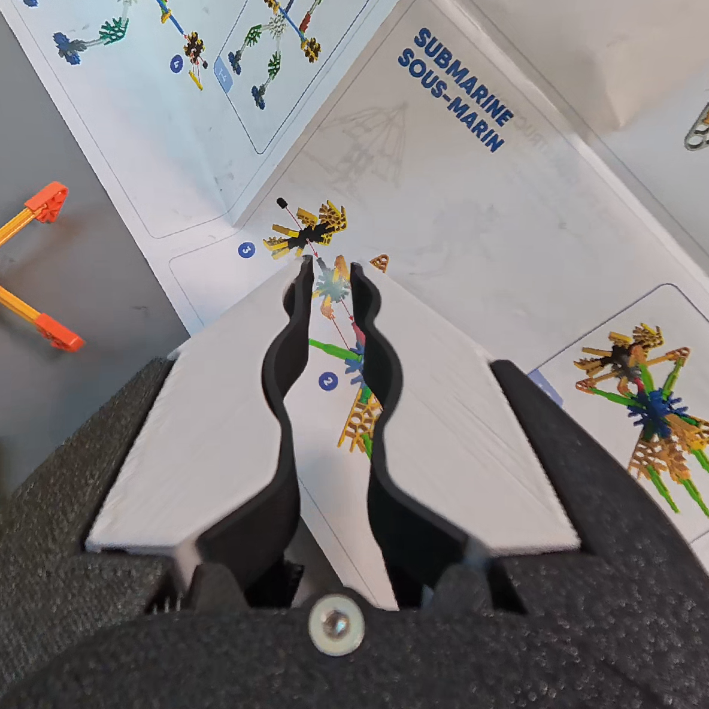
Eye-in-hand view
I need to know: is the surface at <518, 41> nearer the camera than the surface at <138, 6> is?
Yes

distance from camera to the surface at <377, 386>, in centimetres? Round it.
Somewhere near 11 cm.

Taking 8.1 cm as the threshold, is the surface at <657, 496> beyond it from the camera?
Yes

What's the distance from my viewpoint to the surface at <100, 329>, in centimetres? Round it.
Estimated at 16 cm.

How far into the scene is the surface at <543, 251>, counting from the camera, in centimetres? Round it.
Approximately 15 cm.

